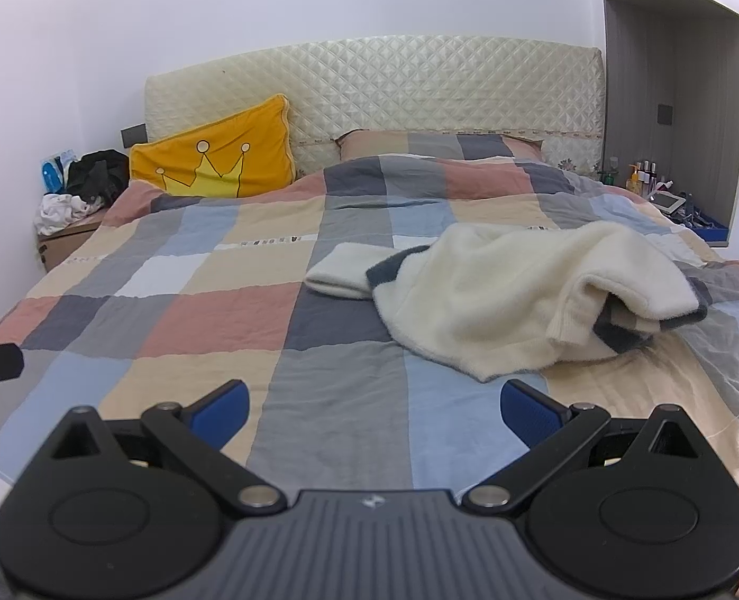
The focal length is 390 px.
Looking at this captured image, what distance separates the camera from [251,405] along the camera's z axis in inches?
16.19

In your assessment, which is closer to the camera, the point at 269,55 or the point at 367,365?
the point at 367,365

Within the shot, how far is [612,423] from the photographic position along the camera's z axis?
78 mm

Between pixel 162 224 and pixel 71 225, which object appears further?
pixel 71 225

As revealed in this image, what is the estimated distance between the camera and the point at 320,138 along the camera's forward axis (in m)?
1.26

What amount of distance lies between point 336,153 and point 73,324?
999 mm

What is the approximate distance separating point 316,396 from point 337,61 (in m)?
1.18

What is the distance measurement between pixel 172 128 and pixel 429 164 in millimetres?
983

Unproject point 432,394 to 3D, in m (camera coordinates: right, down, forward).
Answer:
(0.068, 0.103, 0.416)

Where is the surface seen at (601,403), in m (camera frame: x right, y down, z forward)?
(0.253, 0.115, 0.366)

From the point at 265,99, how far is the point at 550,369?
1.24 m

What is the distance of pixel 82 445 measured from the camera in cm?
6.9

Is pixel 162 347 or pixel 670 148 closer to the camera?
pixel 162 347

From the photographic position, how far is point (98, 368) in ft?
1.57

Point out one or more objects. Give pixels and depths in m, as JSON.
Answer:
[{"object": "yellow crown cushion", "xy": [215, 163], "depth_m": 1.162}, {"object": "grey wardrobe", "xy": [681, 95], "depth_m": 1.045}, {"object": "checked quilt", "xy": [242, 312], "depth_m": 0.587}]

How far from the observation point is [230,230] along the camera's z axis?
922mm

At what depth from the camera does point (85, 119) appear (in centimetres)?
131.6

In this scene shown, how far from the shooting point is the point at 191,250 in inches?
32.71
